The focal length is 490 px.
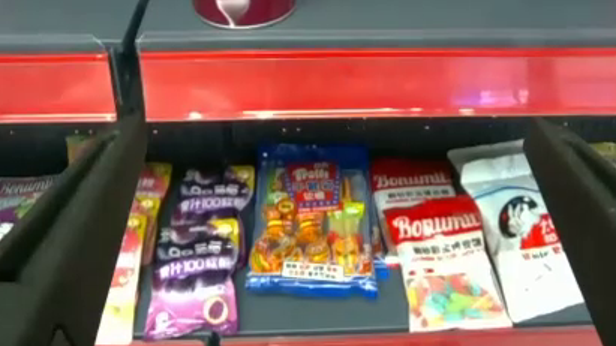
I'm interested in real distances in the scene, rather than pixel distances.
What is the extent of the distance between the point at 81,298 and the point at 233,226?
58.2cm

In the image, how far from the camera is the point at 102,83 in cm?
28.5

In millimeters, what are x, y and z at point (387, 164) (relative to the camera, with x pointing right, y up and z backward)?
(122, 14, -758)

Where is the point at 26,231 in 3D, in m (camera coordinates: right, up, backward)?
(-0.049, -0.010, -0.085)

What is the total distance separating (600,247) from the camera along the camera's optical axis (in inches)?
3.78

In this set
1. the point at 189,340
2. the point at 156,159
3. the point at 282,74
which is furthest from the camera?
the point at 156,159

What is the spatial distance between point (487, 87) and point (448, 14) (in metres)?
0.053

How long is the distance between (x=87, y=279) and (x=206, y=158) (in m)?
0.666

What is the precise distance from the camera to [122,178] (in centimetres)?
10.9

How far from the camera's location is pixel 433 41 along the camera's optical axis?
0.919 ft

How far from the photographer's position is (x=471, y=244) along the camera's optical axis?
629 millimetres

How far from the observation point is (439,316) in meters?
0.601

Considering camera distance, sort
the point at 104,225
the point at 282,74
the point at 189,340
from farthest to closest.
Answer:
the point at 189,340, the point at 282,74, the point at 104,225

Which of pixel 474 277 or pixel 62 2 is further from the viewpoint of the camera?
pixel 474 277

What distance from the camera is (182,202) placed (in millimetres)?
690

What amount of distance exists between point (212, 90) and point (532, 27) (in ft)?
0.639

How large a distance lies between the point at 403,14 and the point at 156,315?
46.3 cm

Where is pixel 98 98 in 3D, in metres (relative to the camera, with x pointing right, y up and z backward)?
(-0.125, 0.045, -0.288)

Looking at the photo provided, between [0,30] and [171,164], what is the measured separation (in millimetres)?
464

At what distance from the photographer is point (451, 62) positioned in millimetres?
281

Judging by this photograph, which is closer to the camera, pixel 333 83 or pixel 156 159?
pixel 333 83

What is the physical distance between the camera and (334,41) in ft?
0.918

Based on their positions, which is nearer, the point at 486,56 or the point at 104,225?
the point at 104,225
